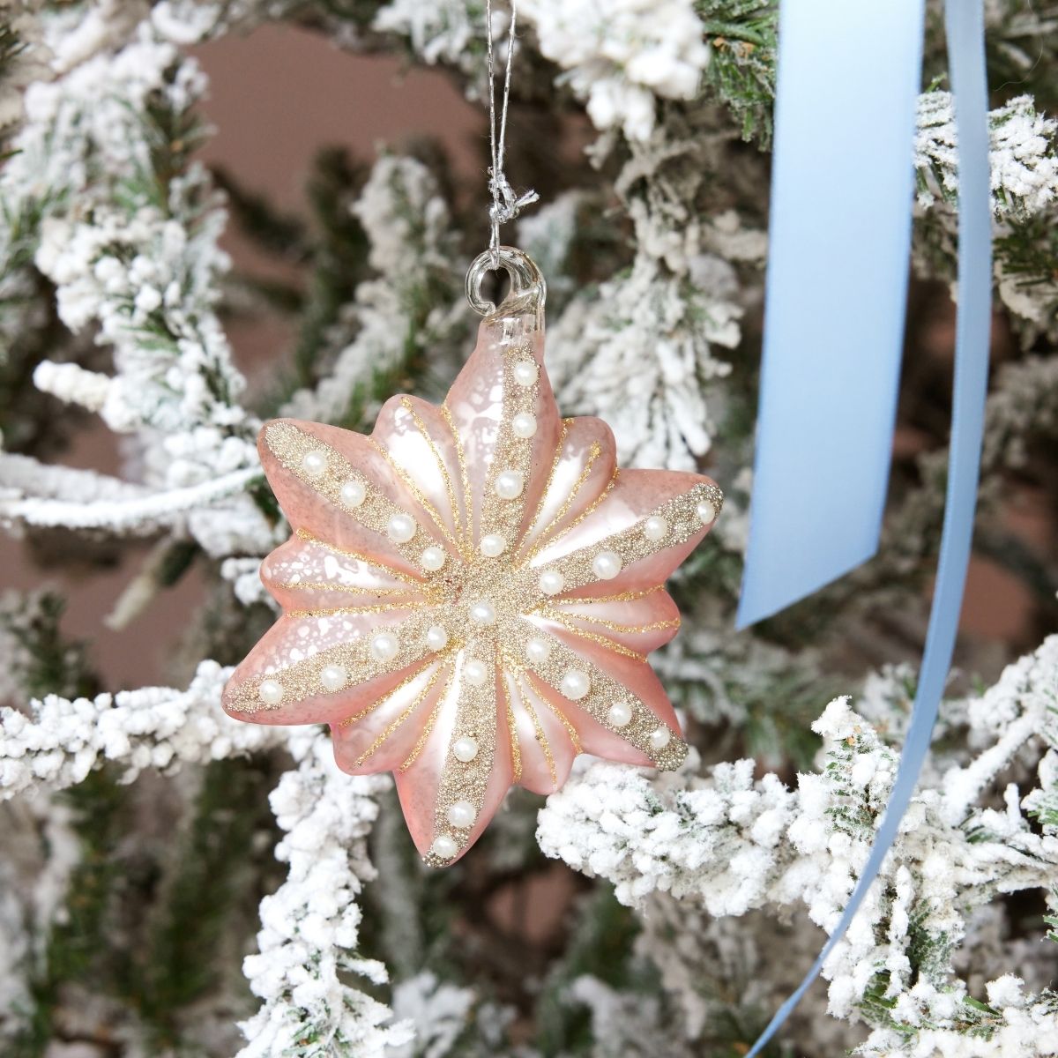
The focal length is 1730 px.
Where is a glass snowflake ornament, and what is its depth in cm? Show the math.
Position in the image: (473, 586)
Endpoints: (418, 848), (532, 264)
Size in the image = sqrt((532 - 418)^2 + (848 - 264)^2) = 595 px
Physical size ≈ 10.0 cm
Distance = focal length * physical size / size in the image = 1730 * 10.0 / 595 = 29.1 cm
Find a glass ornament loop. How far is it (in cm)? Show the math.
Position in the image: (519, 282)
Endpoints: (466, 274), (546, 290)
Size in the image = sqrt((546 - 466)^2 + (290 - 274)^2) = 82 px
Physical size ≈ 1.4 cm
Distance = focal length * physical size / size in the image = 1730 * 1.4 / 82 = 29.5 cm
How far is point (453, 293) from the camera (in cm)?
36.4
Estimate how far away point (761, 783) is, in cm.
28.7
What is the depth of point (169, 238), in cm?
33.1
